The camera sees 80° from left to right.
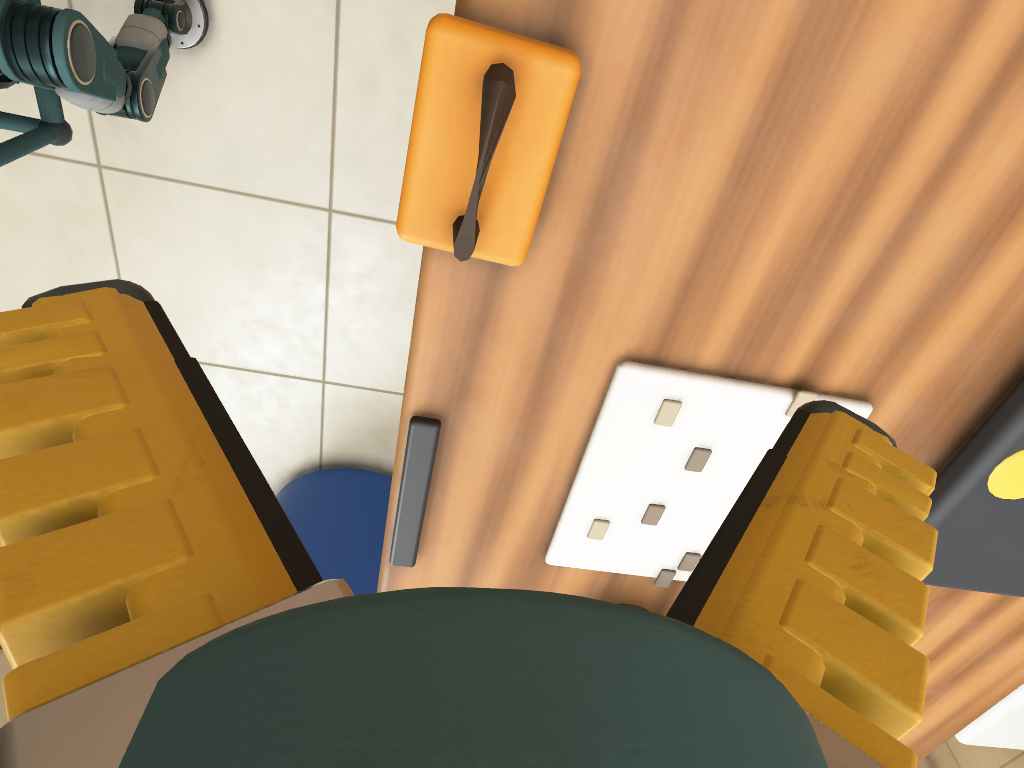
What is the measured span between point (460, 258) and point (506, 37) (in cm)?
8.2

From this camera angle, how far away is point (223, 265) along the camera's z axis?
120.2cm

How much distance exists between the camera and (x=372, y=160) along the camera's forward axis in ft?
3.570

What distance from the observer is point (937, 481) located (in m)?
0.374

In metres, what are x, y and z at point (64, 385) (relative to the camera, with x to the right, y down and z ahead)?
(-0.055, 0.000, 0.076)

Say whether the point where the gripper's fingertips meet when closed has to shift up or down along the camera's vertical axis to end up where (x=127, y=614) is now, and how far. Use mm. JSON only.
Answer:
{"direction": "down", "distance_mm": 18}

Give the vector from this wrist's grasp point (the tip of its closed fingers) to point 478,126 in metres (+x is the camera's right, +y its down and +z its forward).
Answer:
(-0.008, -0.106, 0.124)

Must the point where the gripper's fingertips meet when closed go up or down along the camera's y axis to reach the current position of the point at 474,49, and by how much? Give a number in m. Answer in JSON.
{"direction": "up", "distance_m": 0.128}

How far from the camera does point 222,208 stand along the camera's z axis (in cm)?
113.5

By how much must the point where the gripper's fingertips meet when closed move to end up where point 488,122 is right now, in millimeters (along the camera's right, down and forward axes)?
(-3, -98, 100)

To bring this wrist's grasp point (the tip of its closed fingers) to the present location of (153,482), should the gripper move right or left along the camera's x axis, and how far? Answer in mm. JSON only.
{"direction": "left", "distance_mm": 35}

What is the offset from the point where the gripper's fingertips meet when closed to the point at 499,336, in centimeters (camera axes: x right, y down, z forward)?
(-0.2, -3.0, 20.2)

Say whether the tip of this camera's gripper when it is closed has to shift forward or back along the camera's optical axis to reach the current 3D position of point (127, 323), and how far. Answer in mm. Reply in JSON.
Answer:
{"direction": "back", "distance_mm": 29}

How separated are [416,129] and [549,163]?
55 millimetres

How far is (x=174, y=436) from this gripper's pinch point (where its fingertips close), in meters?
0.057

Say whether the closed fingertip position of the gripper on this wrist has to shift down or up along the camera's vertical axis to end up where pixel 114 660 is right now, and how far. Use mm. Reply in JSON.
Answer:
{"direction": "down", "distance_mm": 18}

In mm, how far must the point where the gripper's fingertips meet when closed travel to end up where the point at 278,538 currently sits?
55

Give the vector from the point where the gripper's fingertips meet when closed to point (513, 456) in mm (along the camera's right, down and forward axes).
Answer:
(6, 39, 252)

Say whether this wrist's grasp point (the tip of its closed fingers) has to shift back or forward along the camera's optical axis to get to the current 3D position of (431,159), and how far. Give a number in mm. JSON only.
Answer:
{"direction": "forward", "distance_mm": 131}

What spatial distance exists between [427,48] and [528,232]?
8.1cm
